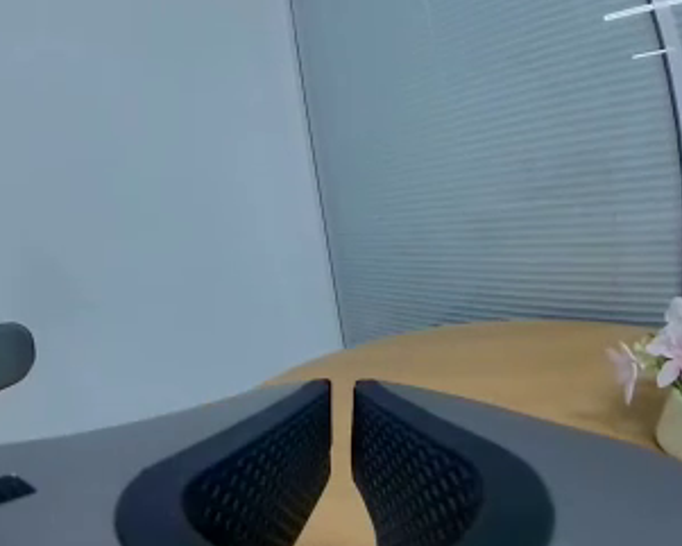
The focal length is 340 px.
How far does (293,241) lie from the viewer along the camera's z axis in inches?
47.85

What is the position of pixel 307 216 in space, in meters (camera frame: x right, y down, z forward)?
(-0.119, -0.194, 1.168)

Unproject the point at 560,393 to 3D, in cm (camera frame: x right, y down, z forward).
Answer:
(32.7, 19.3, 46.3)

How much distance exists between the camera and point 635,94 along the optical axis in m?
0.47

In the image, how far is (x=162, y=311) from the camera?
1008 mm

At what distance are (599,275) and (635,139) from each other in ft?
0.96

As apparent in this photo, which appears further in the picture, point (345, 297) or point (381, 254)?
point (345, 297)

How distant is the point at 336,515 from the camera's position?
356mm

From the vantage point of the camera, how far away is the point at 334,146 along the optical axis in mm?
1038

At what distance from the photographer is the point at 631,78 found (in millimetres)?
465

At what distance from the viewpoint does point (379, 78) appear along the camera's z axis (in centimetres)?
84.9

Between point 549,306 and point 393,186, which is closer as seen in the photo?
point 549,306

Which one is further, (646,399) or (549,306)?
(549,306)

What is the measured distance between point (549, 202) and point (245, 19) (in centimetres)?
125.9

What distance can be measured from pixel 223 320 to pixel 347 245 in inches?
19.16

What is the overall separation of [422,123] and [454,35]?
0.782ft

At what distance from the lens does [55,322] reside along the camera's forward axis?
81.2 centimetres

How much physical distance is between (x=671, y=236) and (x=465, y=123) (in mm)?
518

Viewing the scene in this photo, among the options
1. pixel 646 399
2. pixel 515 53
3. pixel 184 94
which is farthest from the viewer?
pixel 184 94

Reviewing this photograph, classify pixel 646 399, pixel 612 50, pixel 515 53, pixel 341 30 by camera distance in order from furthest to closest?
pixel 341 30, pixel 515 53, pixel 612 50, pixel 646 399

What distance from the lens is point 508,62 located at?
615mm

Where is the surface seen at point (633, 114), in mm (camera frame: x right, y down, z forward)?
(572, -285, 488)

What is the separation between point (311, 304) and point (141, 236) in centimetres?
60.9
